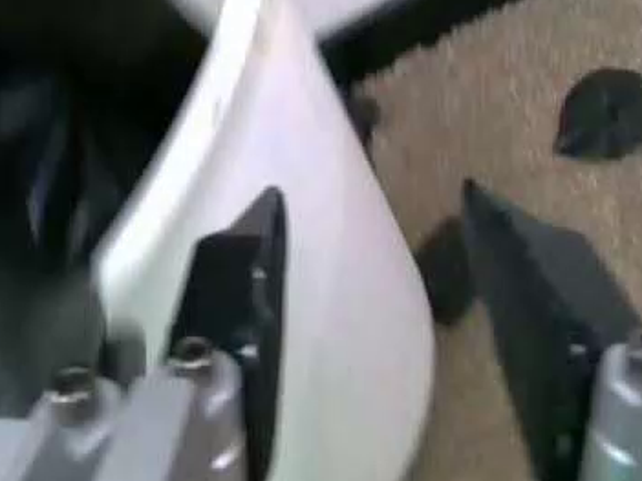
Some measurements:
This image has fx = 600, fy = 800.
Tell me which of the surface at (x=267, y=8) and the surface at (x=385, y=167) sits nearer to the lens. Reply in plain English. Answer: The surface at (x=267, y=8).
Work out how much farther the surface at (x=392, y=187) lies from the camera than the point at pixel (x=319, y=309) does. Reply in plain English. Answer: My estimate is 0.216m.
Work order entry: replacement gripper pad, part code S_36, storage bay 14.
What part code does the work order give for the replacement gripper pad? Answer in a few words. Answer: Part code S_36
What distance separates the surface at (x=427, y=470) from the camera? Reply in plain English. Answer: It's roughly 0.389m from the lens.
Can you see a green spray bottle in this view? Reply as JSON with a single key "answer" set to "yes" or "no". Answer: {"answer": "no"}
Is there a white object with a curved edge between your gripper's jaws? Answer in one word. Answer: Yes
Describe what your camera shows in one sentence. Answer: A blurry close-up shows the dark gripper fingers with silvery metal parts around a smooth white curved object, with a dark area on the left and a tan, carpet-like surface with black round shapes on the right.
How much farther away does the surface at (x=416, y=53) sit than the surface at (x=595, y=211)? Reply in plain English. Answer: The surface at (x=416, y=53) sits 0.135m further back.
